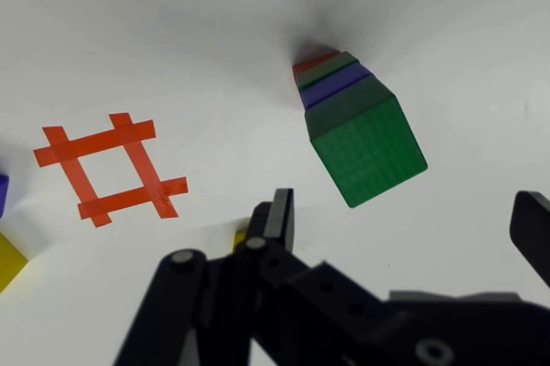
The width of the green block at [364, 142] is 4.8 cm.
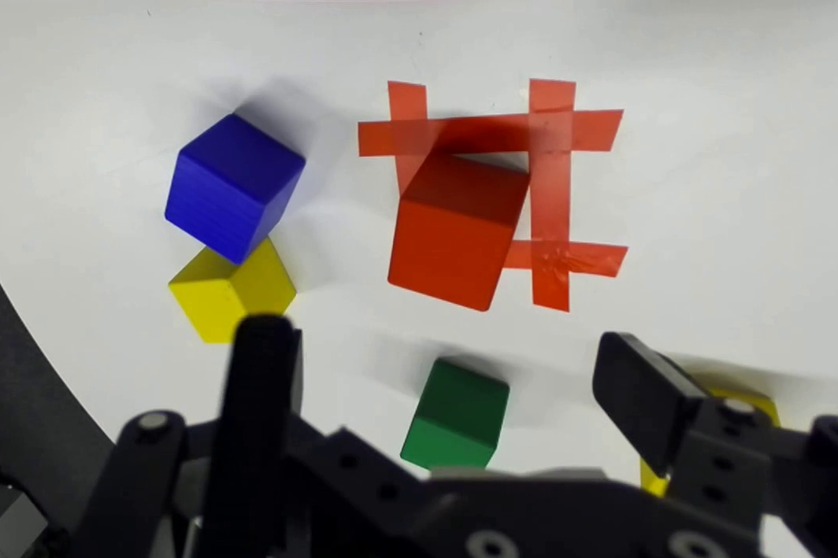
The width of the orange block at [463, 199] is 4.8 cm.
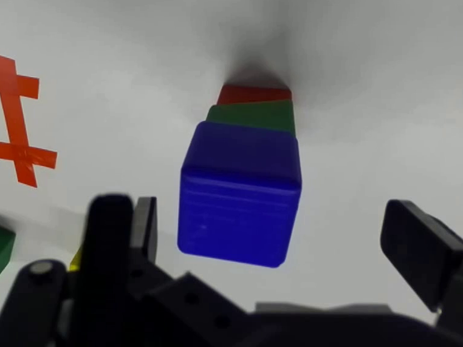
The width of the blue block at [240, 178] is 4.9 cm.
